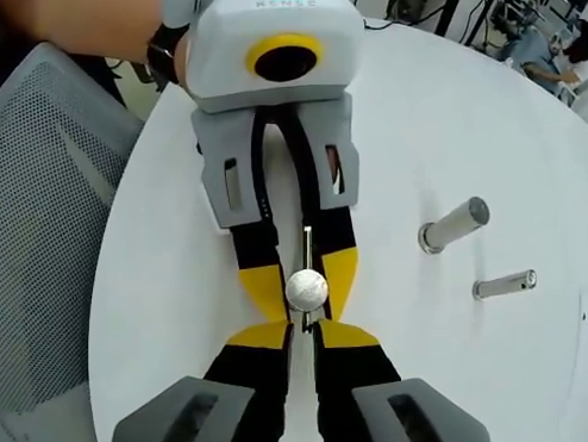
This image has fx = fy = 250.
- Compute the depth of the spot at [124, 124] in camera coordinates. In inches, please. No need to be exact. Format: JSON
- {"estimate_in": 8}
- What's the depth of the spot at [449, 336] in this frame (inches)? No need to be exact. Format: JSON
- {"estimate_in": 6}
- Under 5 inches from the camera, the spot at [151, 118]? Format: JSON
- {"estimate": false}
- How far does the spot at [454, 362] lie from the point of view of this shot (inches)? No need to be exact. Format: JSON
- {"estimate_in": 6}
- Depth of the spot at [273, 92] from the viewer (inches)? No need to be exact. Format: JSON
- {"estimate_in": 4}
- Is the spot at [318, 85] less than 3 inches away from where the picture was taken? Format: JSON
- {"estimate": false}
- Tell me the distance from the viewpoint to the spot at [449, 397]. In inches, please. No need to be exact. Format: JSON
- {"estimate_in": 6}
